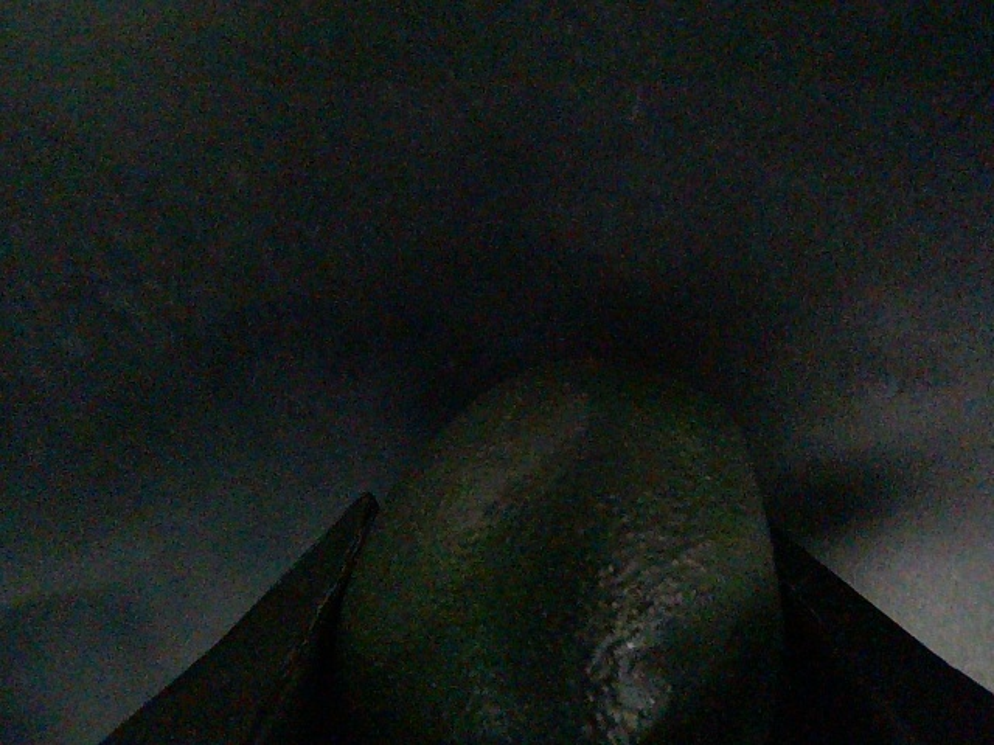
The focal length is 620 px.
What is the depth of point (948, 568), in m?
0.104
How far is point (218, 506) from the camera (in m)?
0.140
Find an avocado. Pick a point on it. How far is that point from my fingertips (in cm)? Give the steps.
Where the fingertips would meet: pixel (546, 518), depth: about 10.0 cm
Avocado: pixel (575, 576), depth: about 6.1 cm
Forward = object depth - fingertip depth = 6.1 - 10.0 = -3.9 cm
Right of the fingertips: about 0.0 cm
Down from the fingertips: about -0.3 cm
Total distance = sqrt(forward^2 + right^2 + down^2) = sqrt((-3.9)^2 + 0.0^2 + (-0.3)^2) = 3.9 cm
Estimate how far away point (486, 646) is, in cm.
6.0
